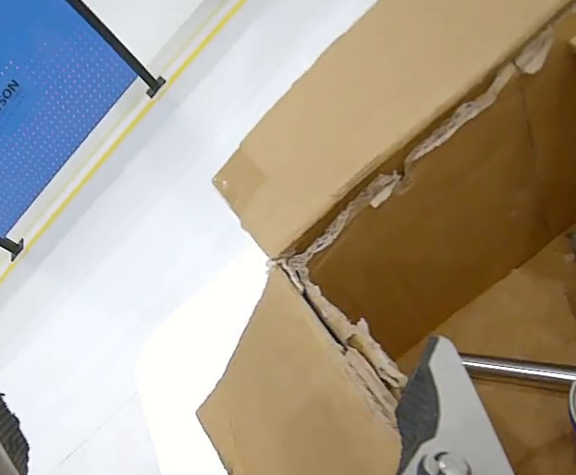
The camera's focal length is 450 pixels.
<question>How far back from the lens is point column 38, row 18?</question>
<answer>Looks like 8 feet.</answer>
<question>Out of point column 7, row 232 and point column 13, row 11, which one is the farther away?</question>
<answer>Point column 7, row 232, I'd say.</answer>
<question>Compared with point column 47, row 306, is point column 341, row 74 farther from the camera?</question>
<answer>no</answer>
<question>Find the distance between point column 32, row 336 and the camera.</question>
<answer>Approximately 7 feet.</answer>
